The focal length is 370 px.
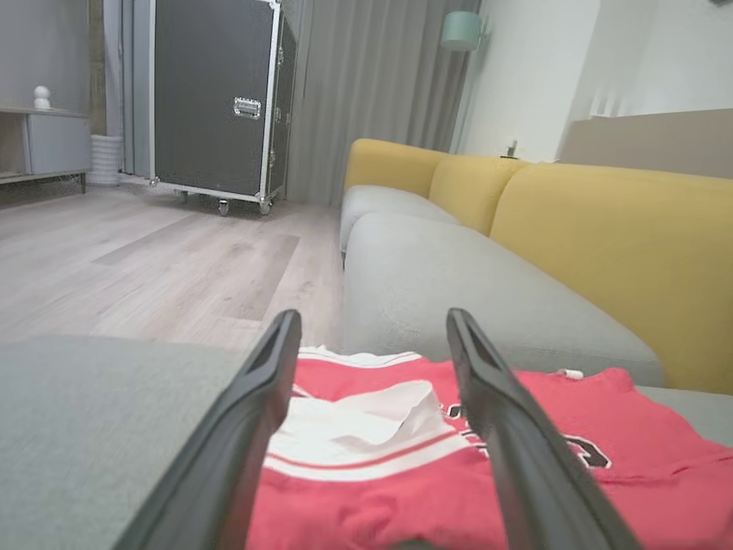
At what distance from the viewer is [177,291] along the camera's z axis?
4.349 ft

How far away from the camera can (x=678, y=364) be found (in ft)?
2.216

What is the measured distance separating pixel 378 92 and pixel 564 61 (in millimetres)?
1904

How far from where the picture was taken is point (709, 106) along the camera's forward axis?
1.304m

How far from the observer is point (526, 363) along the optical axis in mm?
601

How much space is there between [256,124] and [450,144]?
76.87 inches

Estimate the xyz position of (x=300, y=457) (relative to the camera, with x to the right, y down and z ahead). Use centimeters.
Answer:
(-4.3, 11.8, 23.5)

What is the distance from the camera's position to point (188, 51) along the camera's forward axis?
219.7 cm

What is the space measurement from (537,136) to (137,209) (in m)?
2.374

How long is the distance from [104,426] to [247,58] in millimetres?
2464

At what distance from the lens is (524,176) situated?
4.861 ft

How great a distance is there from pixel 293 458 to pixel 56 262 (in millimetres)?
1611

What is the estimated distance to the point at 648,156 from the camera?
123.9 cm

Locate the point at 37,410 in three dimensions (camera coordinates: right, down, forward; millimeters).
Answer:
(-242, 99, 262)

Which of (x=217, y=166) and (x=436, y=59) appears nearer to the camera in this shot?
(x=217, y=166)

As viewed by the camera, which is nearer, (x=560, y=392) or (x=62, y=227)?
(x=560, y=392)

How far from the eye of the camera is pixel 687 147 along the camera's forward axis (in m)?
1.095

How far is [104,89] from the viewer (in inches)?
105.10

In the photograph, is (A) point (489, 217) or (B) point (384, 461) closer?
(B) point (384, 461)

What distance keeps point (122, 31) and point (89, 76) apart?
0.634 meters

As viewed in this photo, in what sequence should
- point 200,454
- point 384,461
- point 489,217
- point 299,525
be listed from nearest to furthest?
point 200,454
point 299,525
point 384,461
point 489,217

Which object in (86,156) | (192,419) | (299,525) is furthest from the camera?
(86,156)

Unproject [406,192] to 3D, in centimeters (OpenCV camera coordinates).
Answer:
(27.4, -56.8, 258.5)
